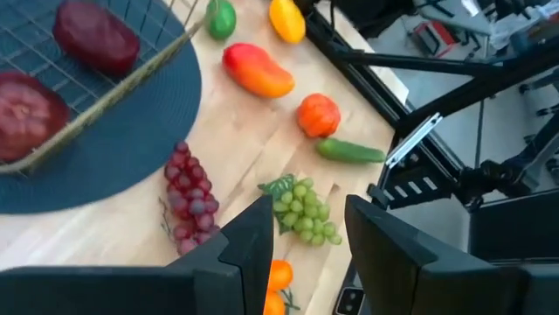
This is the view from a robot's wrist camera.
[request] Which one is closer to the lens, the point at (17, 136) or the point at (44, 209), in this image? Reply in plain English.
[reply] Of the point at (17, 136) and the point at (44, 209), the shallower in depth is the point at (17, 136).
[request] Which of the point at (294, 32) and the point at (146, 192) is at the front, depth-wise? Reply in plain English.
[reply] In the comparison between the point at (294, 32) and the point at (146, 192), the closer to the camera is the point at (146, 192).
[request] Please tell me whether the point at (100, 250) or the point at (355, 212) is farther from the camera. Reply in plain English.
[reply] Of the point at (100, 250) and the point at (355, 212), the more distant from the viewpoint is the point at (100, 250).
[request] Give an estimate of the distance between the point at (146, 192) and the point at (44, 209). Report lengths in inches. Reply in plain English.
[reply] As the crow flies, the point at (146, 192) to the point at (44, 209) is 3.8 in.
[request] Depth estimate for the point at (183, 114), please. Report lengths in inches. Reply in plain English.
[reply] Measured from the camera, the point at (183, 114) is 15.6 in away.
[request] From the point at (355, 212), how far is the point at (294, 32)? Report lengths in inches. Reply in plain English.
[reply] The 3D distance between the point at (355, 212) and the point at (294, 32) comes to 19.8 in.
